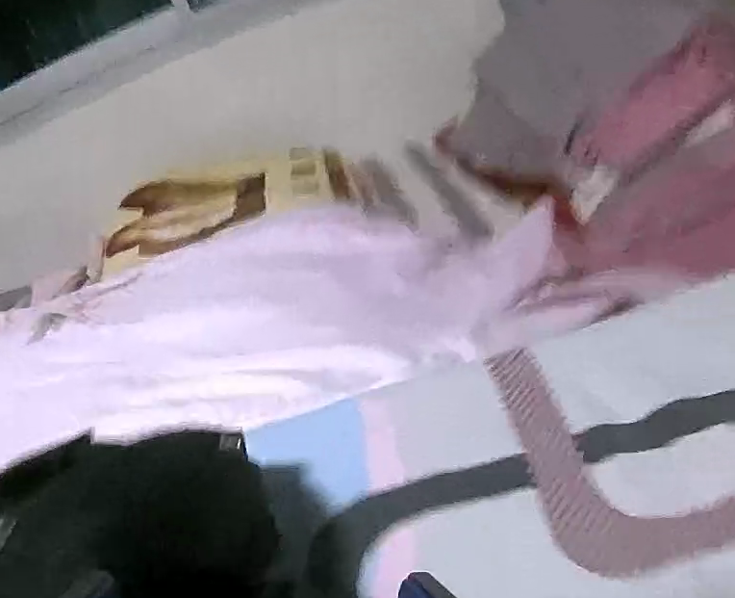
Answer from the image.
Prompt: How far away does the surface at <303, 460> sit from the point where this was shot in cm? Return JSON.
Response: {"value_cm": 36.5}

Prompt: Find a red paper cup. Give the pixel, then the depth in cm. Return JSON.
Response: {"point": null, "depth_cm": null}

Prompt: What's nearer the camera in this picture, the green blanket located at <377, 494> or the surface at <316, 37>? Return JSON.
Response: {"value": null}

Prompt: Locate the patterned bedspread and estimate the distance from the camera (cm). Return JSON.
Response: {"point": [693, 442], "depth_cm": 29.1}

